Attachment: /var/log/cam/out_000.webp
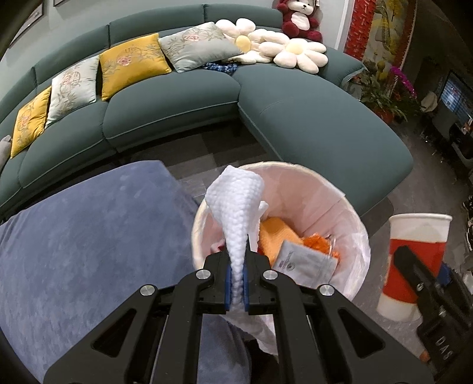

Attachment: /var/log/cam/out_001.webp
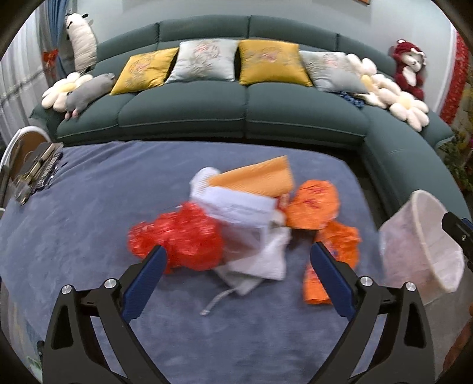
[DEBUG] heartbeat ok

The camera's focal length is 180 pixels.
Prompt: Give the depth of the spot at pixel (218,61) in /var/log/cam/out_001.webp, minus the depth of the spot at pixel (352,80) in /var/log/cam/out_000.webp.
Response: -41.2 cm

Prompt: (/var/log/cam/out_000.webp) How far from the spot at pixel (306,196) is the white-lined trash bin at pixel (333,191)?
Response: approx. 5.5 cm

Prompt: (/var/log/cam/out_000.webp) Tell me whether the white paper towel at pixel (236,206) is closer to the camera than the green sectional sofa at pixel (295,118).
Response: yes

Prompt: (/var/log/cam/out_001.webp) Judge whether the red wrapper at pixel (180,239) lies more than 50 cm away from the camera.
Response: no

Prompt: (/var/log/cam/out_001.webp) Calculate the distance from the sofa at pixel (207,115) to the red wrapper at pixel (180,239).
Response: approx. 73.3 cm

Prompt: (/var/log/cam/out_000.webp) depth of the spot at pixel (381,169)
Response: approx. 50.2 cm

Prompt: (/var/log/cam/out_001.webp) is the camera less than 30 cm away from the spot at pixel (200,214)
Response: yes

